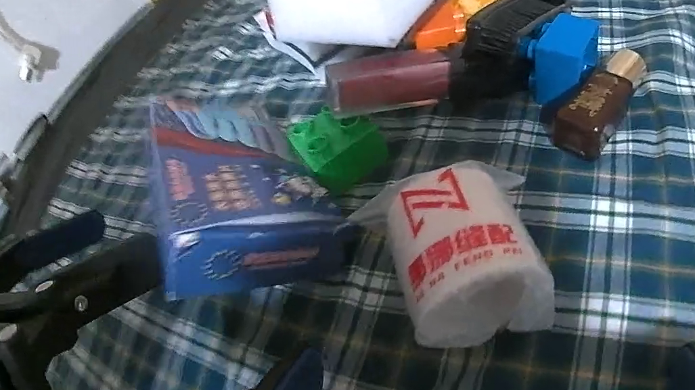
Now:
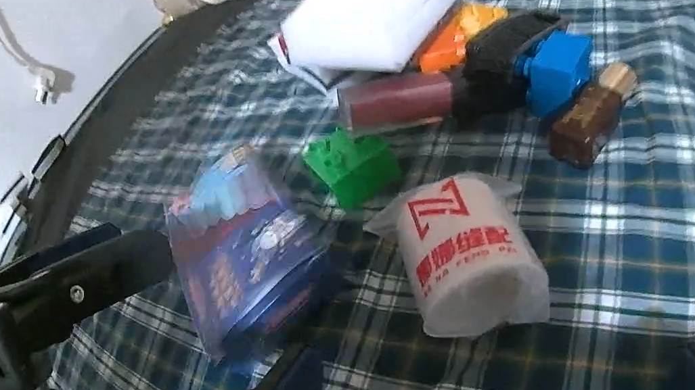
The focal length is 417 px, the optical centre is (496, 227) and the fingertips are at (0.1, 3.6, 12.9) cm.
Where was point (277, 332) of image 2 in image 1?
[256, 332]
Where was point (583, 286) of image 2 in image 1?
[589, 289]
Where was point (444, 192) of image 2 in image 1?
[441, 183]
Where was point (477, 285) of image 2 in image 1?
[477, 290]
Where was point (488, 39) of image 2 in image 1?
[489, 19]
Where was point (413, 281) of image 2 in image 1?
[403, 279]
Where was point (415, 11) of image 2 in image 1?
out of view
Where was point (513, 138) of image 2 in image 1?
[514, 124]
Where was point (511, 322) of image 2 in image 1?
[512, 329]
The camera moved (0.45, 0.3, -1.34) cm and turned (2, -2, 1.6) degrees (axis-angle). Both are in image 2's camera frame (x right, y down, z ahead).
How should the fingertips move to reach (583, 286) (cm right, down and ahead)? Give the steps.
In image 1: (589, 289)
Lens distortion: small
With the camera's turn undone = (589, 289) rotated by (-2, 2, -1.6) degrees = (607, 302)
Shift in x = 607 - 583 = 24 px
Pixels from centre = 607 - 496 = 111 px
Depth = (focal length * move right - pixels from centre * move ahead) / shift = (417 * 0.45 - 111 * (-1.34)) / 24 = (187.65 - (-148.74)) / 24 = 336.39 / 24 = 14.0 cm
Right of the camera = (x - centre x) * depth / focal length = (583 - 496) * 14.0 / 417 = 2.9 cm
Down from the camera = (y - centre y) * depth / focal length = (286 - 227) * 14.0 / 417 = 2.0 cm
From the fingertips = (right, down, depth) - fingertips = (2.9, 2.0, 14.0) - (0.1, 3.6, 12.9) = (2.8, -1.6, 1.1) cm
Between the fingers? maybe
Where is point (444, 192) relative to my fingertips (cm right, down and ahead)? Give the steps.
In image 1: (441, 183)
Lens distortion: small
With the camera's turn undone = (441, 183) rotated by (-2, 2, -1.6) degrees = (455, 199)
Shift in x = 455 - 444 = 11 px
Pixels from centre = 455 - 496 = -41 px
Depth = (focal length * move right - pixels from centre * move ahead) / shift = (417 * 0.45 - (-41) * (-1.34)) / 11 = (187.65 - 54.94) / 11 = 132.71 / 11 = 12.1 cm
Right of the camera = (x - centre x) * depth / focal length = (444 - 496) * 12.1 / 417 = -1.5 cm
Down from the camera = (y - centre y) * depth / focal length = (192 - 227) * 12.1 / 417 = -1.0 cm
From the fingertips = (right, down, depth) - fingertips = (-1.5, -1.0, 12.1) - (0.1, 3.6, 12.9) = (-1.6, -4.6, -0.8) cm
Between the fingers? no
